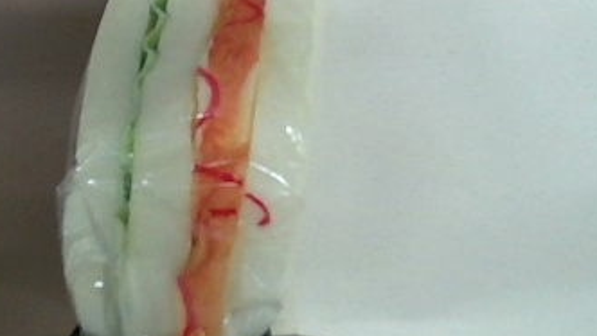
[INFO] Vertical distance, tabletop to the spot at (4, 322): 0.0 centimeters
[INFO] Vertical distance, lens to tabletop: 26.1 centimeters
